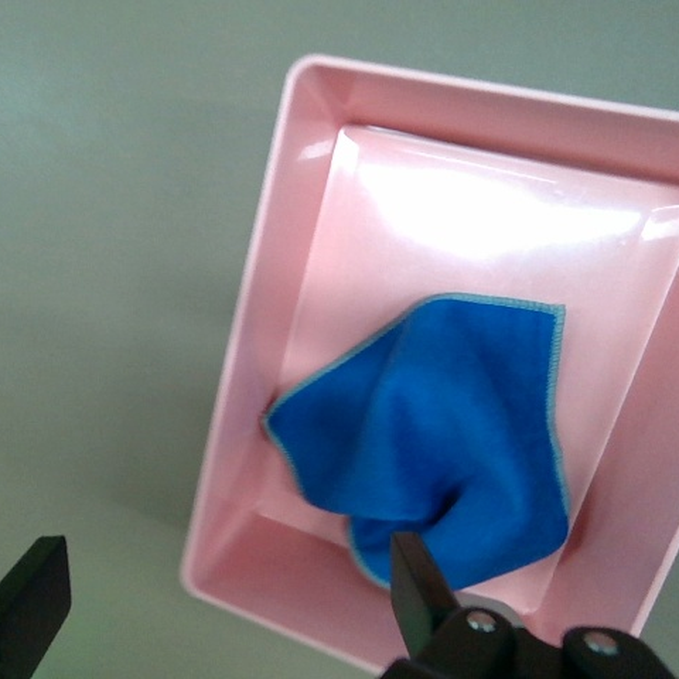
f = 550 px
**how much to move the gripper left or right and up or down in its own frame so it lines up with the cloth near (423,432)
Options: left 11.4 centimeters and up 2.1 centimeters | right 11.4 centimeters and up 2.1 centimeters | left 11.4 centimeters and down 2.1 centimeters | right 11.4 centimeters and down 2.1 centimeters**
right 11.4 centimeters and down 2.1 centimeters

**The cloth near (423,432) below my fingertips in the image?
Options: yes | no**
no

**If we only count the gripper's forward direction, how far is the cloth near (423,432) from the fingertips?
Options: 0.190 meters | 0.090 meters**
0.190 meters

